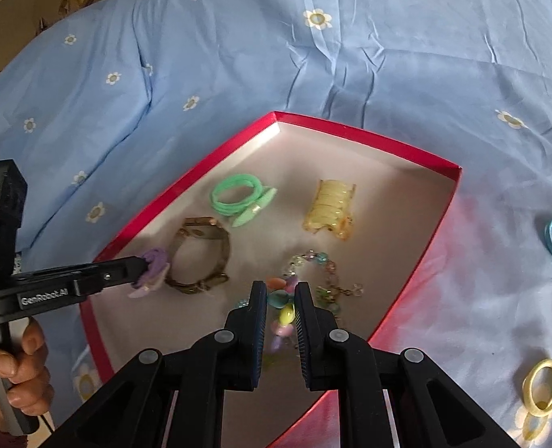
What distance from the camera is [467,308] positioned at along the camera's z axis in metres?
0.11

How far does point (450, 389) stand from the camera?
0.153ft

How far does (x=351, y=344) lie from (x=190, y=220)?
6.19 inches

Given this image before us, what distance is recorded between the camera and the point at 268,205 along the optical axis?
21.0cm

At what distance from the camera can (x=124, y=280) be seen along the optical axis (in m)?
0.16

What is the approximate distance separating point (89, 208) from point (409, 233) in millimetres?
506

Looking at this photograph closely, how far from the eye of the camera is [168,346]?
0.486 ft

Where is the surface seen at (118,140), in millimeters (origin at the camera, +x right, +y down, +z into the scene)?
(-434, -230, 557)

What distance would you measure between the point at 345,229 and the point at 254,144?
0.515ft

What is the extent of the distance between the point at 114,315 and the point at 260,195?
0.17m

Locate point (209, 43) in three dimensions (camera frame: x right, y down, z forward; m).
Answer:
(-0.149, -0.401, 0.430)

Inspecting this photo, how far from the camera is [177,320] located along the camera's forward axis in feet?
0.53

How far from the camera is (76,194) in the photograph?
463 mm

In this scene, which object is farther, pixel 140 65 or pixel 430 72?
pixel 140 65

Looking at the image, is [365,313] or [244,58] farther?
[244,58]

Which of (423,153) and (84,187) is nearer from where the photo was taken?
(423,153)

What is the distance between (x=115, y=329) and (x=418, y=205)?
26.6 centimetres

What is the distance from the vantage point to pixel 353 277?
0.485 ft

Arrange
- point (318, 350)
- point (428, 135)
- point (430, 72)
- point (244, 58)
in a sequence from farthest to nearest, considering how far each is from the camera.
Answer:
point (244, 58) > point (430, 72) > point (428, 135) > point (318, 350)

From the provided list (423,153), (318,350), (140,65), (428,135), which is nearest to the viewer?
(318,350)

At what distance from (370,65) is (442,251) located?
12.24 inches

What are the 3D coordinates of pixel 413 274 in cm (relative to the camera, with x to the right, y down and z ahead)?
(7.1, 2.6, 11.2)

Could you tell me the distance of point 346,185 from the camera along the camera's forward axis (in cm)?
16.4
